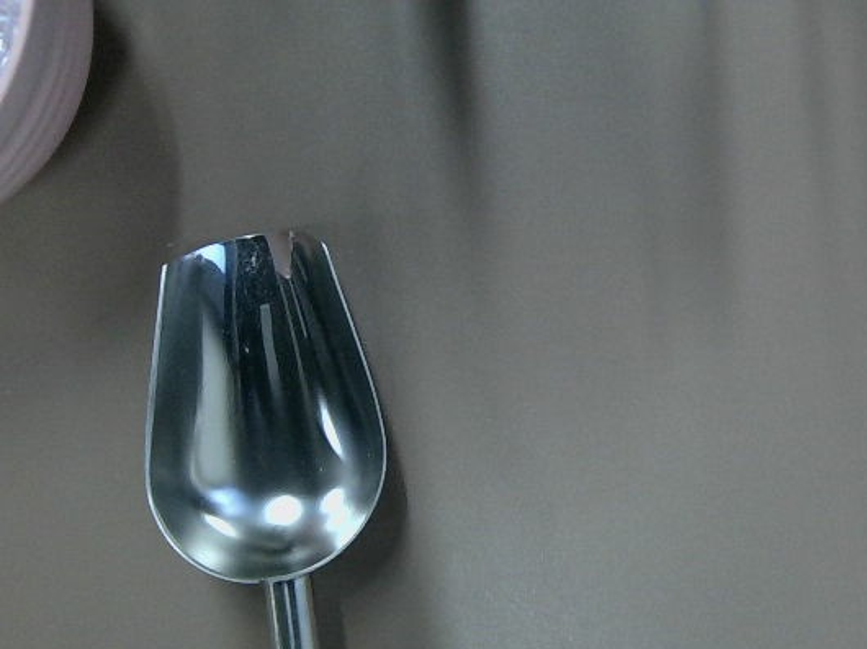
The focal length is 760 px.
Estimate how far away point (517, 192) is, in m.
0.34
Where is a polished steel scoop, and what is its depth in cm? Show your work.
Pixel: (267, 437)
Endpoints: (152, 508), (373, 508)
Apparent size = 373 − 152 = 221 px
Real size ≈ 8.9 cm
Distance from the camera = focal length × real size ÷ apparent size = 760 × 8.9 ÷ 221 = 30.6 cm
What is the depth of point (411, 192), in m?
0.34
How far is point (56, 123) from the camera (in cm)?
28.5
